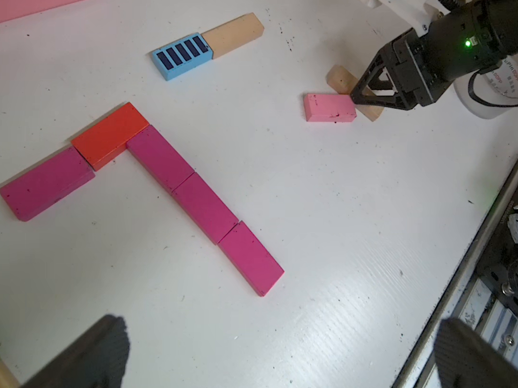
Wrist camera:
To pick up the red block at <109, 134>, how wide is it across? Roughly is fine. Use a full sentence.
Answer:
From the image, the width of the red block at <109, 134> is estimated at 3cm.
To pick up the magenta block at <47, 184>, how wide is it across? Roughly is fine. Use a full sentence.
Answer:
From the image, the width of the magenta block at <47, 184> is estimated at 3cm.
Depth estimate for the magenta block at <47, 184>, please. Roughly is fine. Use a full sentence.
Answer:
The photo places the magenta block at <47, 184> at a depth of 26cm.
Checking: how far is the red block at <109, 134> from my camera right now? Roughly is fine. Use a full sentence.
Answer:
Seen from the camera, the red block at <109, 134> lies at a depth of 28cm.
